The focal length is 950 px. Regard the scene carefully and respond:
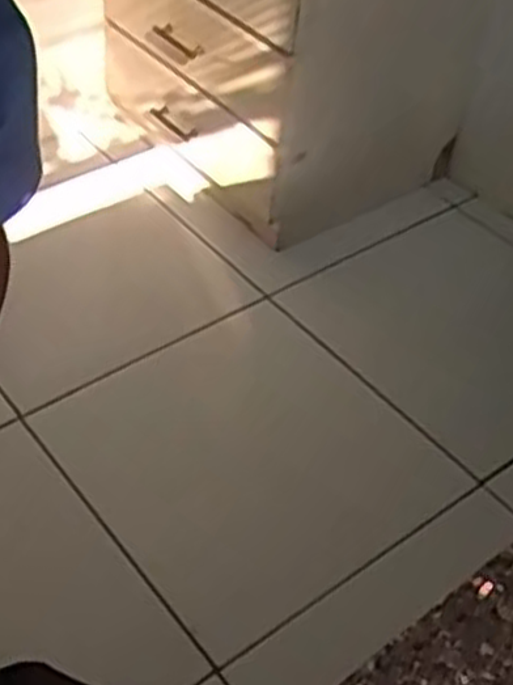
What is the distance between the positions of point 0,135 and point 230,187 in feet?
3.81

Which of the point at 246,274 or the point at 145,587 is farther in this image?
the point at 246,274

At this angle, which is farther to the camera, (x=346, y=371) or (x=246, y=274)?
(x=246, y=274)

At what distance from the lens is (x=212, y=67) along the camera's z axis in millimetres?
1415

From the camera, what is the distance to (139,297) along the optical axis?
1607 mm

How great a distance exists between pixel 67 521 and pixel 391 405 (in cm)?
45.0

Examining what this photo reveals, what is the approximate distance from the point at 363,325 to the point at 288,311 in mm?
124

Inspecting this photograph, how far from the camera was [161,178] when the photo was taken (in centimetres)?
159.7

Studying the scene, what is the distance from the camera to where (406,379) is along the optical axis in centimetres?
127.7

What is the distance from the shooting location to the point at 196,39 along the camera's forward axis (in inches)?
55.80

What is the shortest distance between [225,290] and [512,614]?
4.399 ft

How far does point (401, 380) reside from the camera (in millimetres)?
1279

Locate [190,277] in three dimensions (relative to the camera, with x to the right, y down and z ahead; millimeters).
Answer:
(-109, -108, 1544)

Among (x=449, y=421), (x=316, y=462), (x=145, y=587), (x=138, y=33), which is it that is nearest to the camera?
(x=145, y=587)

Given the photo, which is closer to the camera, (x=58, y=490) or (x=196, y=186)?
(x=58, y=490)

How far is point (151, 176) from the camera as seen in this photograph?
1608 mm

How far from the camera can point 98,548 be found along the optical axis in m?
1.07

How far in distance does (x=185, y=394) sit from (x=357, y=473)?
1.133 feet

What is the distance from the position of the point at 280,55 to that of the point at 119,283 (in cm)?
53.3

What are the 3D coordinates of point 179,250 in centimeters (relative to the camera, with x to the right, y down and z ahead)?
(-12.7, -15.2, 155.8)

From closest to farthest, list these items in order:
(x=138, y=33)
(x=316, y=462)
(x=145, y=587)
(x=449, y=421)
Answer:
(x=145, y=587) < (x=449, y=421) < (x=316, y=462) < (x=138, y=33)

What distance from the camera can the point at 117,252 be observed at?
5.383ft

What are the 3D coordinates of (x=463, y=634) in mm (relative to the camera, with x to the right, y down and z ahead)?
(35, 50, 166)
